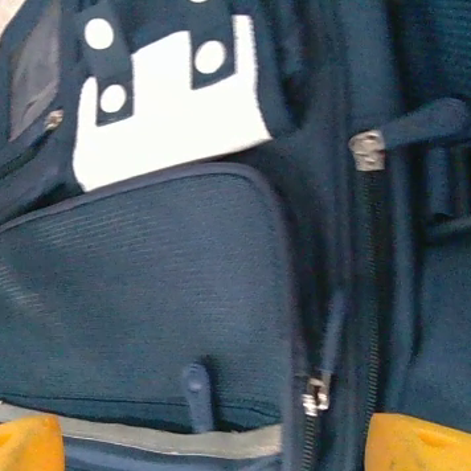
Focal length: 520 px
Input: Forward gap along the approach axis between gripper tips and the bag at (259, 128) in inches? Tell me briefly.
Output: Roughly 5.2 in.
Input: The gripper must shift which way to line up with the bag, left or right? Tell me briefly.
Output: From what I can see, right.
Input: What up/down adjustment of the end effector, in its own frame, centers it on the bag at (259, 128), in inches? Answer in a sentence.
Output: Go 1.0 in up.
